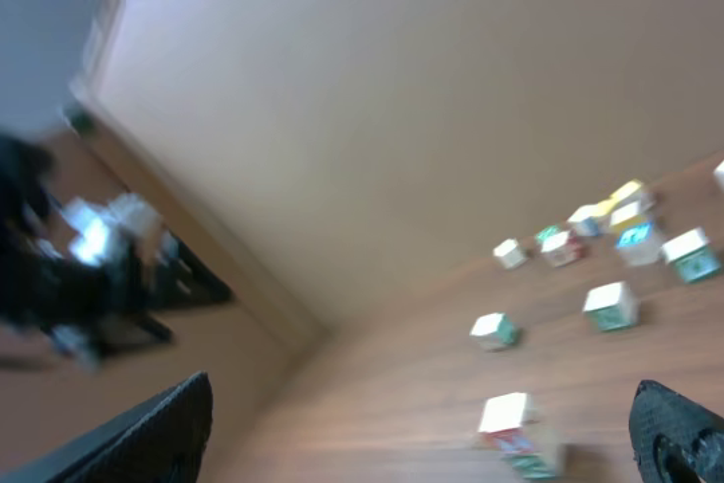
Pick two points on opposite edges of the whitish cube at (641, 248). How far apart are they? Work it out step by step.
Real span ≈ 3.8 cm
Edges: (635, 227), (645, 263)
Span in pixels = √((645 − 635)² + (263 − 227)²) = 37 px
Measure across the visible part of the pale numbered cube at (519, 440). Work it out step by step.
Real span ≈ 4.0 cm
Edges: (502, 453), (545, 422)
Span in pixels = √((545 − 502)² + (453 − 422)²) = 53 px
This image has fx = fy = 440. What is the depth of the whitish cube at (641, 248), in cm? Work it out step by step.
Depth = focal length × real span / span in pixels = 440 × 3.8 / 37 = 45.2 cm
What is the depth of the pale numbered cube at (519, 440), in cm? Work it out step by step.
Depth = focal length × real span / span in pixels = 440 × 4.0 / 53 = 33.2 cm
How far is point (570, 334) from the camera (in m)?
0.442
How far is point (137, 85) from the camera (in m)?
0.904
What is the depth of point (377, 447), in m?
0.515
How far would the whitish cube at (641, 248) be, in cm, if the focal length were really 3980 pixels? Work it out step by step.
Depth = focal length × real span / span in pixels = 3980 × 3.8 / 37 = 408.8 cm
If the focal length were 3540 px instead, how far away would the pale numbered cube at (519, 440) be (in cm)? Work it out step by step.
Depth = focal length × real span / span in pixels = 3540 × 4.0 / 53 = 267.2 cm
